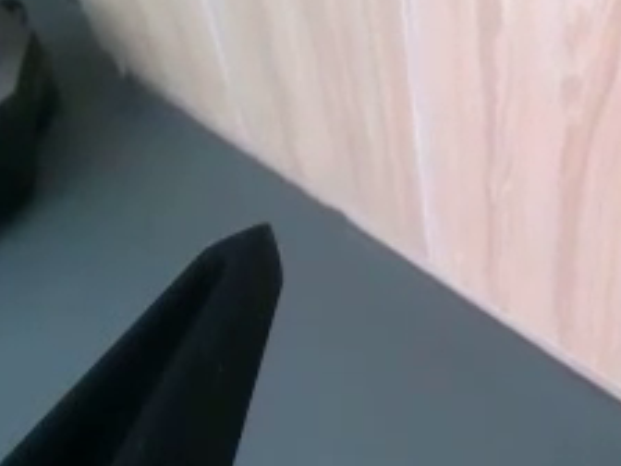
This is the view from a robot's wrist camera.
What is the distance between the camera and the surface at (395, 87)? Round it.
Close to 98 centimetres.
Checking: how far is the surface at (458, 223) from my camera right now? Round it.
About 103 centimetres.
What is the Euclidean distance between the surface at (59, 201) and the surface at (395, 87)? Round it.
About 59 centimetres, straight-line.
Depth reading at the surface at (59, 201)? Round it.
138 centimetres, roughly.
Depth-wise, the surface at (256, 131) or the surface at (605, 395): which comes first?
It's the surface at (605, 395).
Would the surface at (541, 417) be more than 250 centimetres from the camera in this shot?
no
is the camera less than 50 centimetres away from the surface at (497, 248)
no
